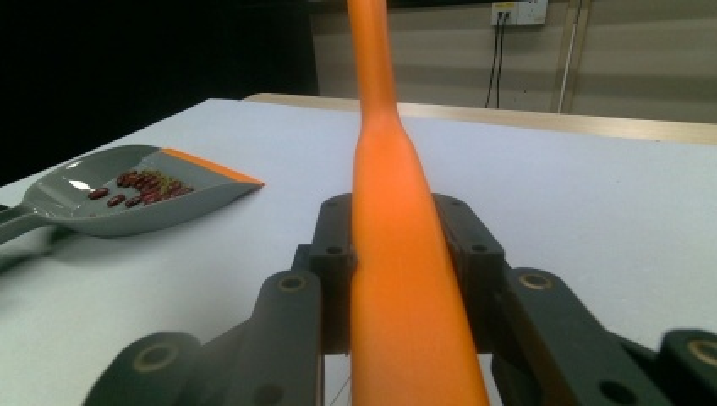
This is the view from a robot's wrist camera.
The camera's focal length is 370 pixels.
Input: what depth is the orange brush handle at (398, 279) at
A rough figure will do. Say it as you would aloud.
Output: Eight centimetres.
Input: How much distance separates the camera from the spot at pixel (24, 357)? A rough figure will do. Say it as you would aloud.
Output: Twenty centimetres.
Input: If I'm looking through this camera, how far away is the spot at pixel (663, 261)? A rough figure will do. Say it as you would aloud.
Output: Twenty centimetres.
